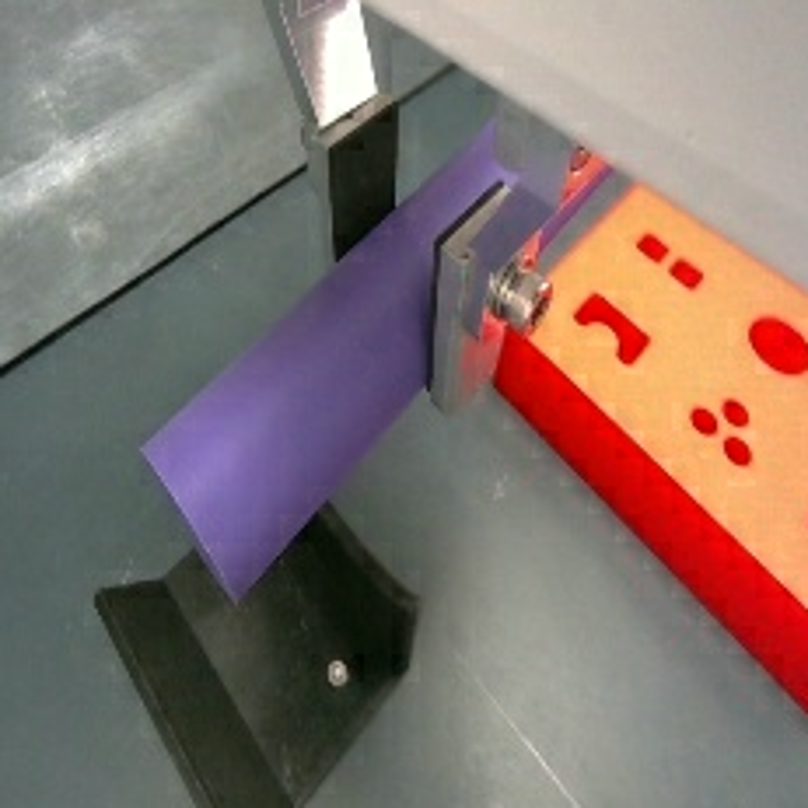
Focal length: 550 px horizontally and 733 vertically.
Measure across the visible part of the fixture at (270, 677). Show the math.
Physical size ≈ 12.1 cm
Edge pixels: (162, 733), (414, 604)
Size in the image = √((414 − 162)² + (733 − 604)²) = 283 px
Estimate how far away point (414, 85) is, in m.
0.514
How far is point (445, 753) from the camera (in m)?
0.274
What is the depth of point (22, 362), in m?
0.372
